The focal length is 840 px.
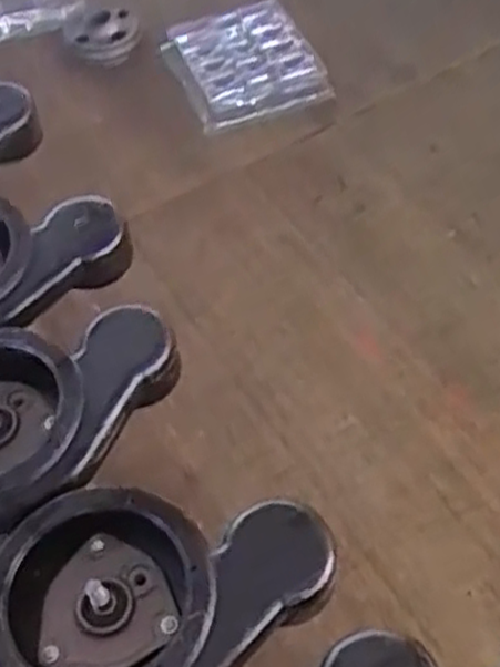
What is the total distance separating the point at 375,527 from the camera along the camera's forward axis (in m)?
0.601

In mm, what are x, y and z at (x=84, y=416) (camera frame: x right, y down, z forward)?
(-89, 45, 450)

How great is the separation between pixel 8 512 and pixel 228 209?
439mm

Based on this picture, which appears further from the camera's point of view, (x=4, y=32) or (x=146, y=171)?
(x=4, y=32)

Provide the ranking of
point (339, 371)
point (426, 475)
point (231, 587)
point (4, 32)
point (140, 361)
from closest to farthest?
point (231, 587), point (140, 361), point (426, 475), point (339, 371), point (4, 32)

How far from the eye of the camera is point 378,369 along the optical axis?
686mm

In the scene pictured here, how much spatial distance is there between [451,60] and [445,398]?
0.447 metres

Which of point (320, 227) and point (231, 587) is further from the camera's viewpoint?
point (320, 227)

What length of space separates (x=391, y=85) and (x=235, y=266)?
30.8 centimetres

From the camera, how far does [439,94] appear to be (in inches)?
35.33

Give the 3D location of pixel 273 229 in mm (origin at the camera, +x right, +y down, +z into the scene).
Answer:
(22, -98, 793)

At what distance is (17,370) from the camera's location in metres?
0.505

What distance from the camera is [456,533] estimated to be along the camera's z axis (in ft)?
1.952

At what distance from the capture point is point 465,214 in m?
0.781

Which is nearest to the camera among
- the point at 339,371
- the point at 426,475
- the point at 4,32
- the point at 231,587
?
the point at 231,587

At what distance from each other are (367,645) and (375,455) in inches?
10.81

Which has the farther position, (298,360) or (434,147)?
(434,147)

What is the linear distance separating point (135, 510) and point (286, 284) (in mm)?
372

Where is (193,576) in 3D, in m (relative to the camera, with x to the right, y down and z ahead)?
(-0.026, 0.114, 0.389)

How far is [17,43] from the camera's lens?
3.247 feet

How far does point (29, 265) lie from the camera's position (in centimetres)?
52.5

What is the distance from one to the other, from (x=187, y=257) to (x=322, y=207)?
0.142m

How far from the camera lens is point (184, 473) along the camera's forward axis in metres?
0.644
